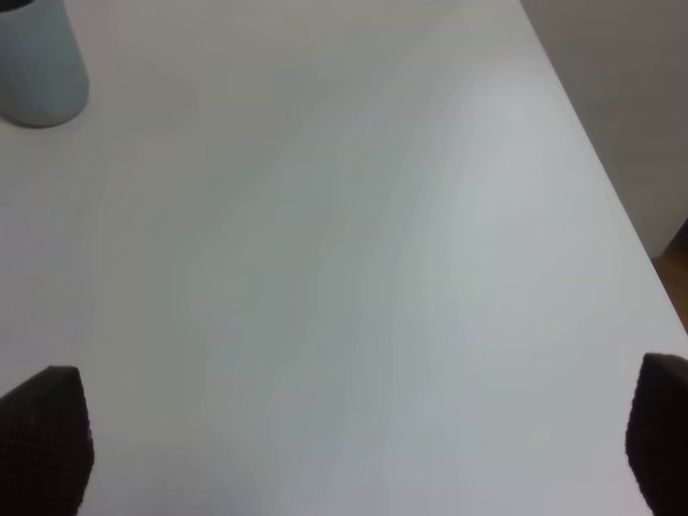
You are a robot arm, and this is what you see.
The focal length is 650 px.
1. How far does the teal cup seen at x=38, y=65 sit from the gripper fingertips?
36.3 cm
